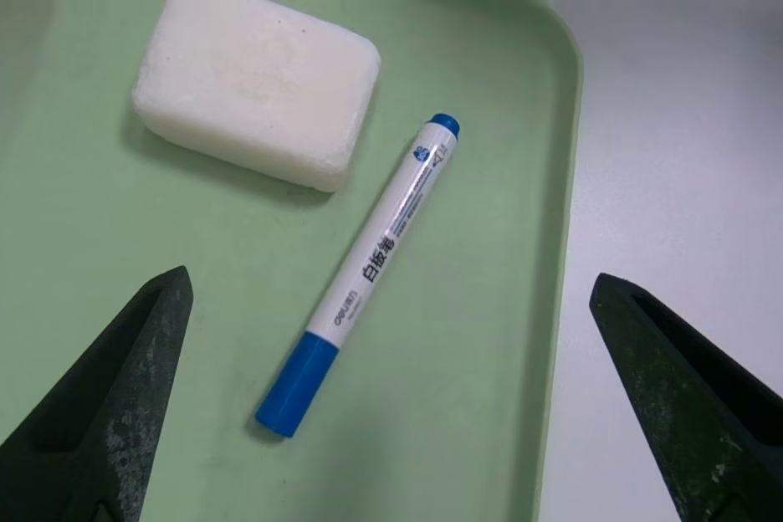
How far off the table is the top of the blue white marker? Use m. 0.017 m
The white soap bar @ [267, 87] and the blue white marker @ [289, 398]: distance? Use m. 0.114 m
